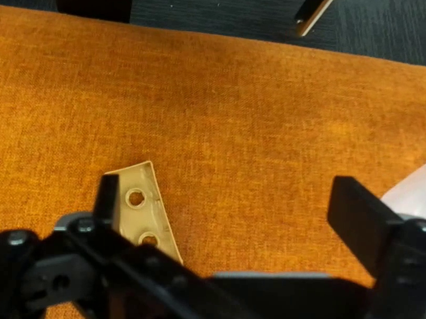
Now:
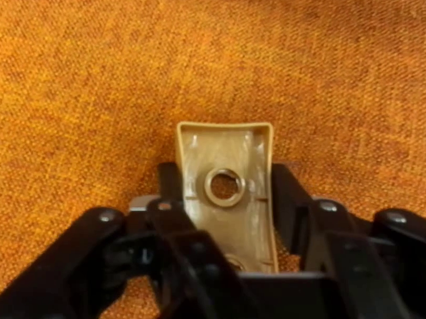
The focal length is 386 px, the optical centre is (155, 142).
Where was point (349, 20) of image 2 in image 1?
[179, 99]
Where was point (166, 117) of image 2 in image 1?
[87, 170]
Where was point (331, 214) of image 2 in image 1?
on the gripper
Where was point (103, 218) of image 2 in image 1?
on the gripper
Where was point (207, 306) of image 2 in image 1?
on the gripper
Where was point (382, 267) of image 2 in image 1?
on the gripper
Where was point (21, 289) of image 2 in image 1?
on the gripper
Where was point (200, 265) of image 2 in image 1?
on the gripper
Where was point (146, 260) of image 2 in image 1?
on the gripper
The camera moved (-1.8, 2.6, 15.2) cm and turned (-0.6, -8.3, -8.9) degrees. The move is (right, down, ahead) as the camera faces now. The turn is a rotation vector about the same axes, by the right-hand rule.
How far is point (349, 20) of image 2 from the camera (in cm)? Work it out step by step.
Same point in image 1: (179, 99)
Lens distortion: small
Without the rotation = (179, 99) rotated by (0.6, 8.3, 8.9) degrees = (243, 103)
Parallax in x = 243 - 349 = -106 px
Pixels from centre = 243 - 155 = 88 px
Depth = (focal length · move right - pixels from centre · move ahead) / parallax = (386 · (-1.8) - 88 · 15.2) / (-106) = (-694.8 - 1337.6) / (-106) = -2032.4 / (-106) = 19.2 cm
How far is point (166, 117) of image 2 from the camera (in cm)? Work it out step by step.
Same point in image 1: (87, 170)
Lens distortion: small
Without the rotation = (87, 170) rotated by (0.6, 8.3, 8.9) degrees = (140, 159)
Parallax in y = 159 - 117 = 42 px
Pixels from centre = 159 - 142 = 17 px
Depth = (focal length · move down - pixels from centre · move ahead) / parallax = (386 · 2.6 - 17 · 15.2) / 42 = (1003.6 - 258.4) / 42 = 745.2 / 42 = 17.7 cm
